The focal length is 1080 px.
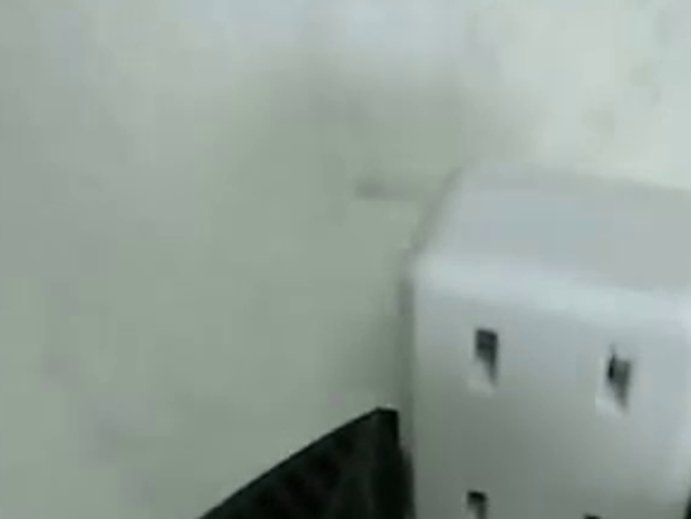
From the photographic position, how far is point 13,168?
0.19m

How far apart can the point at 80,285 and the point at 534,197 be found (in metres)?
0.10

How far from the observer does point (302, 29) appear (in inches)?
6.35

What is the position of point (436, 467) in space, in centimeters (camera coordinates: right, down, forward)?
(1.1, 2.4, 12.5)

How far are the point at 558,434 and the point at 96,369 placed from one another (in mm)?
103

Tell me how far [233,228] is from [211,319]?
17mm

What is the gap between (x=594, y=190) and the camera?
0.401ft

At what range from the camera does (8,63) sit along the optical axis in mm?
179

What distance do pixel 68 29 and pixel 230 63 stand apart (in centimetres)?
2.7

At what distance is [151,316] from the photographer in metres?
0.19

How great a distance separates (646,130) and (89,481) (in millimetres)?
120

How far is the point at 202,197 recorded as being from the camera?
176 millimetres

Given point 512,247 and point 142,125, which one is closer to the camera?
point 512,247

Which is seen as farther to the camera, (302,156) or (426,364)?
(302,156)

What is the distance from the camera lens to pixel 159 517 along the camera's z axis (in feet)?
0.66

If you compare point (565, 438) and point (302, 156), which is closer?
point (565, 438)

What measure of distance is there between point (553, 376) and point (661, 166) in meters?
0.05

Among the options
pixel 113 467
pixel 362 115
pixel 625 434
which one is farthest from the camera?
pixel 113 467

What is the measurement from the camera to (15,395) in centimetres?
20.3

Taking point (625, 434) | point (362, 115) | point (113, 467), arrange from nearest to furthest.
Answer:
1. point (625, 434)
2. point (362, 115)
3. point (113, 467)

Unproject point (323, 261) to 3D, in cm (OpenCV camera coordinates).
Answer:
(-0.3, 0.0, 17.3)

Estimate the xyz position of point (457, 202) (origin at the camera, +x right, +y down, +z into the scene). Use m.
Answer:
(0.013, -0.006, 0.122)

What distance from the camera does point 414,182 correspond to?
16.3 centimetres
